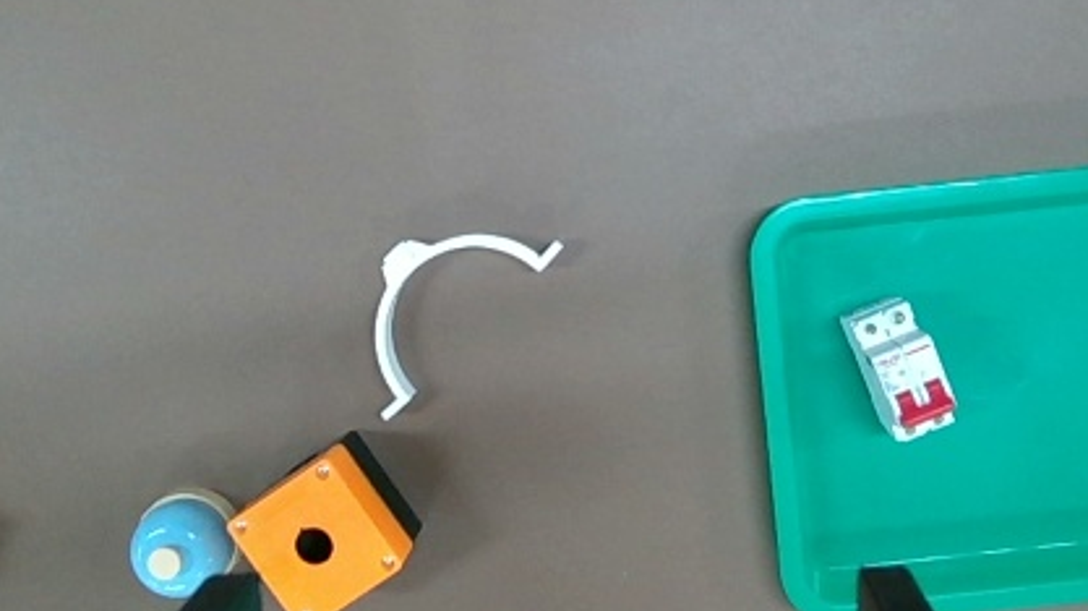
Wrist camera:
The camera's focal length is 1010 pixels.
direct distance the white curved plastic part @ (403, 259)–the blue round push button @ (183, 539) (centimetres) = 20.9
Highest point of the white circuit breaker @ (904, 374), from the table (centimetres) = 5.8
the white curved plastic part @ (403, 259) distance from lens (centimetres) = 61.6
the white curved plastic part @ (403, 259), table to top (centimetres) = 1.5
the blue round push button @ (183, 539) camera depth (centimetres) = 59.6
